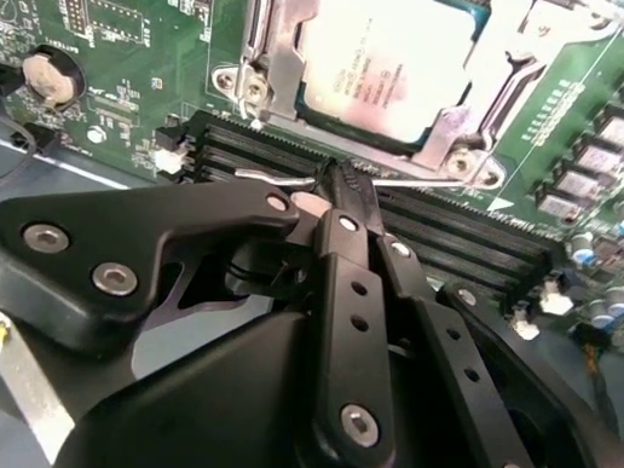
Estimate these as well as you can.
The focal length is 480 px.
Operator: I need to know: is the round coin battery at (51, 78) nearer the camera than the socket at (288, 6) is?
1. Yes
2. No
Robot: 2. No
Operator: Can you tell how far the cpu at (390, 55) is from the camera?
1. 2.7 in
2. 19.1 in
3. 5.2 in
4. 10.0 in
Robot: 3. 5.2 in
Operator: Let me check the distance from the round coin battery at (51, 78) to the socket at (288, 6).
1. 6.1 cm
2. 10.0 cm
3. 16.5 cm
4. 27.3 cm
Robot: 2. 10.0 cm
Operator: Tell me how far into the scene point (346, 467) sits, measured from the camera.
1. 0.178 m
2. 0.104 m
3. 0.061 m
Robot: 3. 0.061 m
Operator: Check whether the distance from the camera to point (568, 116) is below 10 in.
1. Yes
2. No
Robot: 1. Yes
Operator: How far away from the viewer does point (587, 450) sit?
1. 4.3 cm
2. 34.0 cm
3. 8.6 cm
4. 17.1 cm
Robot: 3. 8.6 cm
